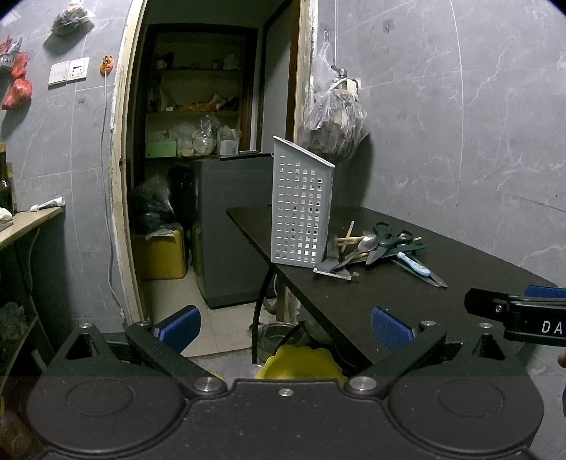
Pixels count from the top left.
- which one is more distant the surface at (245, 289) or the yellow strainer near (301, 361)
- The surface at (245, 289)
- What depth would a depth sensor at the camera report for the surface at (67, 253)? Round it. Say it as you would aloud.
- Thirty inches
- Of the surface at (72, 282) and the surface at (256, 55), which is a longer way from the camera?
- The surface at (256, 55)
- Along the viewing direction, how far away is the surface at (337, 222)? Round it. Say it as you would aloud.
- Twenty-five inches
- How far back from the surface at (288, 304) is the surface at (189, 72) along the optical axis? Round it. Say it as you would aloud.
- Twenty-four inches
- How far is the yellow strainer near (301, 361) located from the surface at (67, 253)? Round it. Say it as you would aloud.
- Thirty-six inches
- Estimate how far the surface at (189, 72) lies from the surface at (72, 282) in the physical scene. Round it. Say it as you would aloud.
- Seventy-three inches
